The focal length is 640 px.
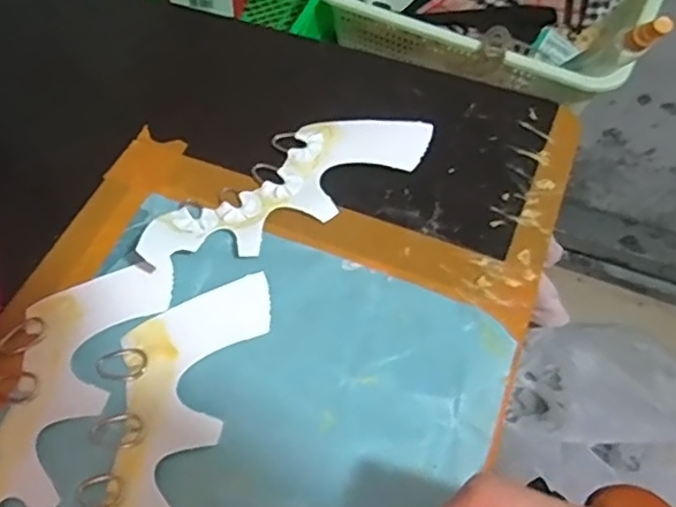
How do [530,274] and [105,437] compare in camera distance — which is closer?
[105,437]

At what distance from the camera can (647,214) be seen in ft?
4.193

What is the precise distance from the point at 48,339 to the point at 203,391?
0.107 m

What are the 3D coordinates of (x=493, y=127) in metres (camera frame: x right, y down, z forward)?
(0.120, -0.100, 0.517)

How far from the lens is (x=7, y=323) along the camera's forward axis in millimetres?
405

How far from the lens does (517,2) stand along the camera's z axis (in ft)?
2.914

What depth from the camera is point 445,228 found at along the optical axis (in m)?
0.463

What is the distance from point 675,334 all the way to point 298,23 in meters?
0.990

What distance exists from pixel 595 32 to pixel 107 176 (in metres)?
0.694

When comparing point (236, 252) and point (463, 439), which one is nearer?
point (463, 439)

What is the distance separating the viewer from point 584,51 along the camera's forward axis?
880mm

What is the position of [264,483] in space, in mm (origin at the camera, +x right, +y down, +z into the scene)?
(-43, 129, 365)

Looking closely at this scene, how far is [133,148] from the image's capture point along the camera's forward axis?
19.40 inches

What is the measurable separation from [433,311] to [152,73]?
0.365 m

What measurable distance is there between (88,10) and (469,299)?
461 millimetres

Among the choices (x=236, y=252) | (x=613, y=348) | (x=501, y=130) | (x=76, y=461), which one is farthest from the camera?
(x=613, y=348)

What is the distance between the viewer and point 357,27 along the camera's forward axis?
81.8 cm

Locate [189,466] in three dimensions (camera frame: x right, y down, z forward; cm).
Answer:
(-8.6, 12.1, 36.5)

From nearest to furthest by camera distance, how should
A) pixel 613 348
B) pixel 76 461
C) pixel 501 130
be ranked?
pixel 76 461, pixel 501 130, pixel 613 348

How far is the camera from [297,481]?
0.366 metres

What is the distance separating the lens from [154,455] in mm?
364

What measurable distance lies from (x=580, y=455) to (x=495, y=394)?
27.05 inches

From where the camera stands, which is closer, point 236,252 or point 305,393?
point 305,393
